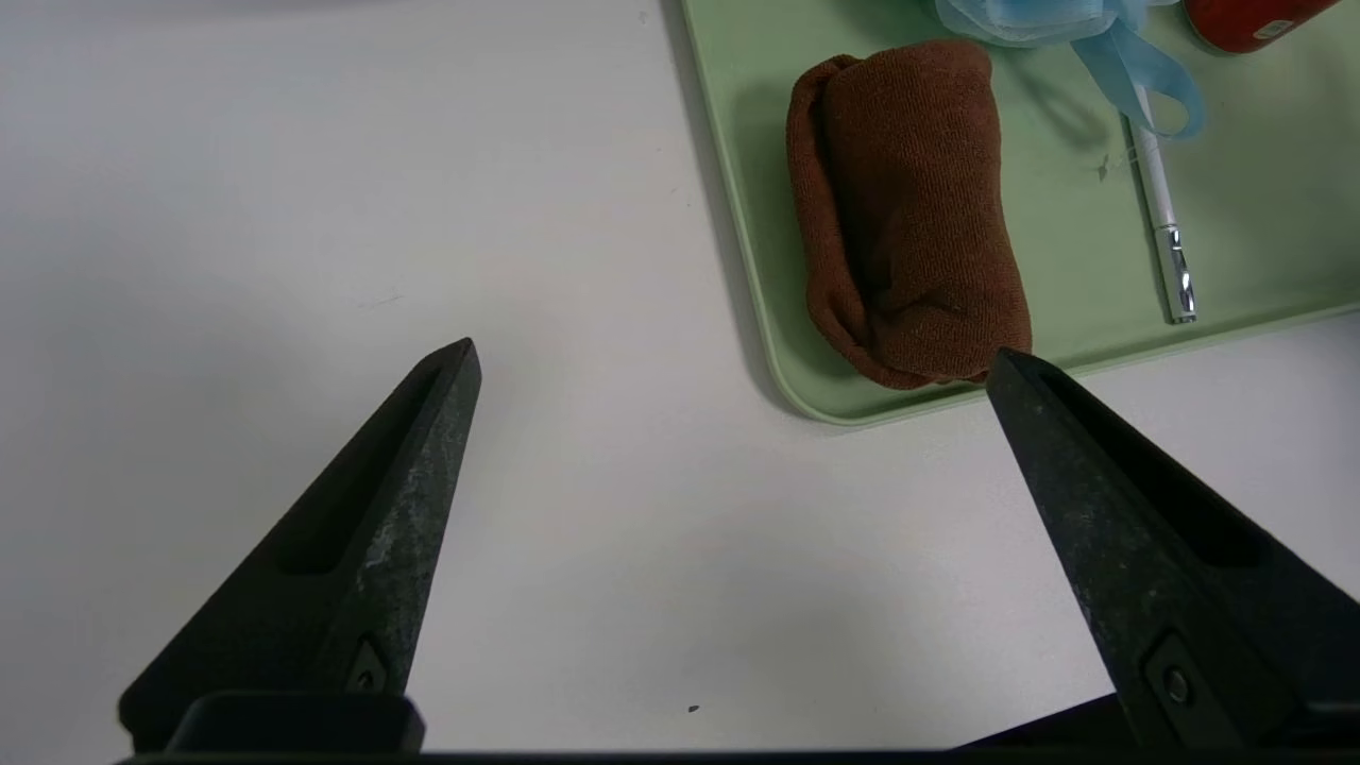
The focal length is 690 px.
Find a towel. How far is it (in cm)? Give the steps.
Position in the image: (910, 211)
Opposite edges: (878, 52), (930, 384)
Apparent size = √((930 - 878)² + (384 - 52)²) = 336 px
True size ≈ 12.4 cm
Distance from the camera = focal length × true size / apparent size = 690 × 12.4 / 336 = 25.5 cm
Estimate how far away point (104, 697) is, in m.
0.24
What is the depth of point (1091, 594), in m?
0.09
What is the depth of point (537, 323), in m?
0.28
